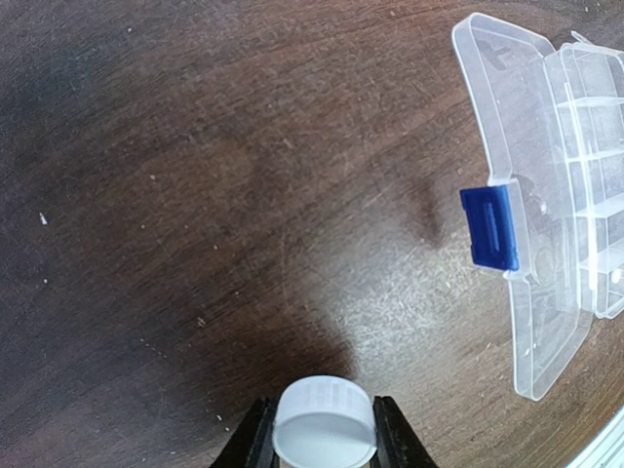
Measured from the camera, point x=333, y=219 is 10.2 cm away.
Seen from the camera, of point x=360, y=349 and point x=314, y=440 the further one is point x=360, y=349.
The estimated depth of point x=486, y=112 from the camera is 7.7 cm.
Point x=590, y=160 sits 11.5 cm from the camera.
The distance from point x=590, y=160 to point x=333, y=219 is 12.7 cm.
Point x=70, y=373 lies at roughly 9.2 cm from the camera.
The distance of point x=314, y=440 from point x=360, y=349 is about 4.0 cm.
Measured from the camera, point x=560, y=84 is 10.1 cm away.
